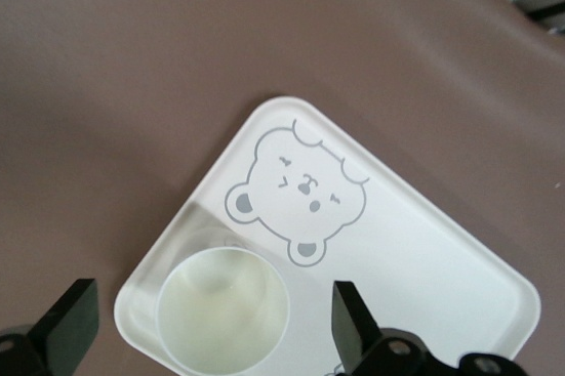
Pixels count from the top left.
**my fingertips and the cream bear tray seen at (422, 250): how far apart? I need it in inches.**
9.0

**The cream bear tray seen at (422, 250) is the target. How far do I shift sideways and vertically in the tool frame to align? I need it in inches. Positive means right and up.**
6.3, -1.3

